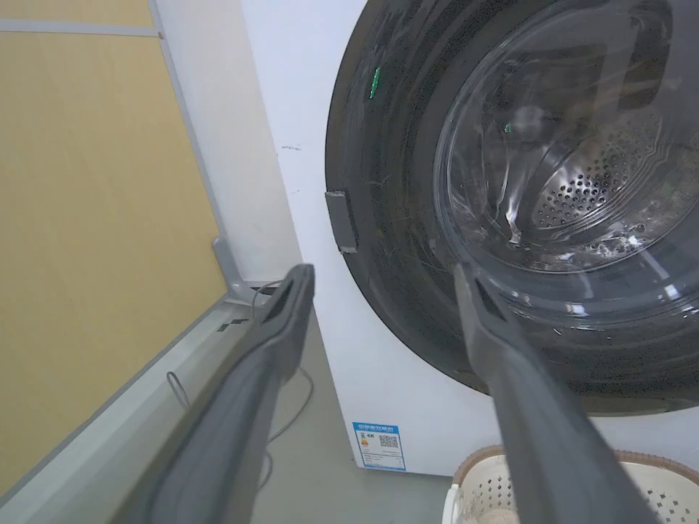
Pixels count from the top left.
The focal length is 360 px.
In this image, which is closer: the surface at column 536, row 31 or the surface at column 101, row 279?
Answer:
The surface at column 536, row 31
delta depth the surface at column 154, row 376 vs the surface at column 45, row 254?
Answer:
0.239 metres
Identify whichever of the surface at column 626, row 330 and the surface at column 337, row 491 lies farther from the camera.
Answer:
The surface at column 337, row 491
